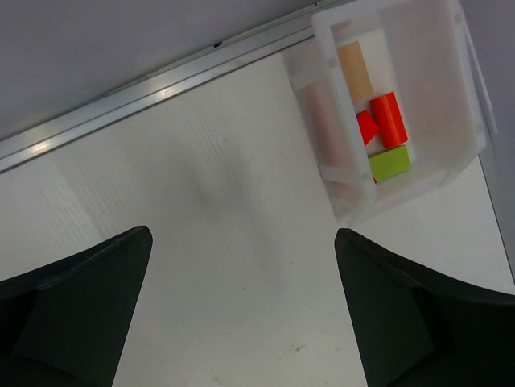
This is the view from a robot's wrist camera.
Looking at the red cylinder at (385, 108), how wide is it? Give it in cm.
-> 2.4 cm
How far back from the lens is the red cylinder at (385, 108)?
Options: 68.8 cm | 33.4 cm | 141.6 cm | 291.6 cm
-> 33.4 cm
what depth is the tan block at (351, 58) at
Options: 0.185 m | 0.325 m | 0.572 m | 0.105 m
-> 0.325 m
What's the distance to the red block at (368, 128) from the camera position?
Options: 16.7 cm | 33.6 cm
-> 33.6 cm
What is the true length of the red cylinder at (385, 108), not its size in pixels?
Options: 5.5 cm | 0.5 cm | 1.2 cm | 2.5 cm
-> 5.5 cm
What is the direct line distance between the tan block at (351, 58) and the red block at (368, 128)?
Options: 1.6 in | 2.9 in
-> 2.9 in
